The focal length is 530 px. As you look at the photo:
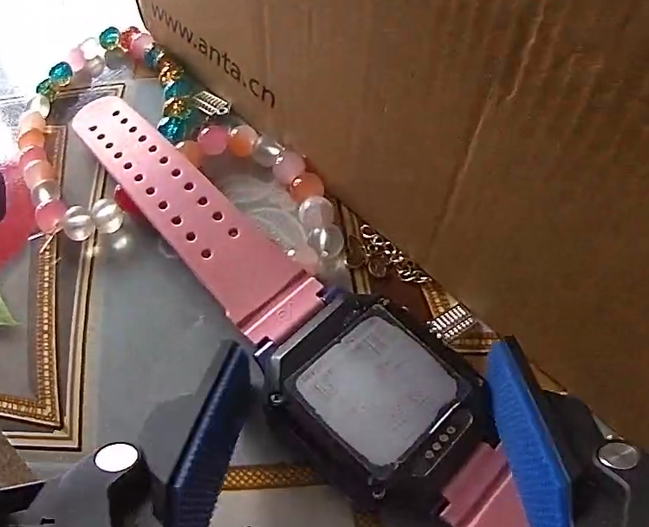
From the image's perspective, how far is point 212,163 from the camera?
0.13 metres

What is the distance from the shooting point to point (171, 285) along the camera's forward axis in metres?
0.12

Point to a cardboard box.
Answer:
(619, 107)

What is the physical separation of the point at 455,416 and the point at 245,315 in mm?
42

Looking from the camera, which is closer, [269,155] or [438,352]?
[438,352]

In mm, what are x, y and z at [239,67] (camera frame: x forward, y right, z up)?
(122, -21, 47)

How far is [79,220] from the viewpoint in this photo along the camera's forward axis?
118 mm

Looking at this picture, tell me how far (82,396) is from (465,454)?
0.08 m

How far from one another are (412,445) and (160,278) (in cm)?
6.5

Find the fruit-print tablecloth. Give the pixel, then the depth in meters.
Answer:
(116, 332), 0.109 meters

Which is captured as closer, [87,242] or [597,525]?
[597,525]

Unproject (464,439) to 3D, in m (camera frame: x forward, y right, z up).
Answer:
(0.086, 0.023, -0.030)

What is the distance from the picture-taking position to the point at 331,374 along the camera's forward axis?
91mm

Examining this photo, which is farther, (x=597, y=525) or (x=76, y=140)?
(x=76, y=140)

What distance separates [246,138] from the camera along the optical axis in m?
0.13

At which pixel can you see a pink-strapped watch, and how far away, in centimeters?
[377,401], 8.9 centimeters

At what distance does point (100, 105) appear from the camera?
0.13 metres

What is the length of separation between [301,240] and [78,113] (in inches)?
2.87

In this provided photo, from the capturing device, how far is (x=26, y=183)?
0.12m

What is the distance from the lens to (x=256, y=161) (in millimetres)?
131
